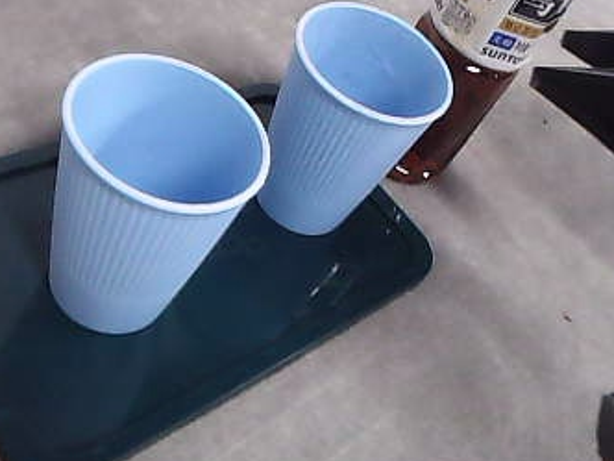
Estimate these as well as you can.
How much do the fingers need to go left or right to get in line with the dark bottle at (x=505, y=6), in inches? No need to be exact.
Approximately 4 inches to the right.
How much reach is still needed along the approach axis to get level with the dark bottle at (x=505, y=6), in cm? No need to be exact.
About 34 centimetres along the axis.
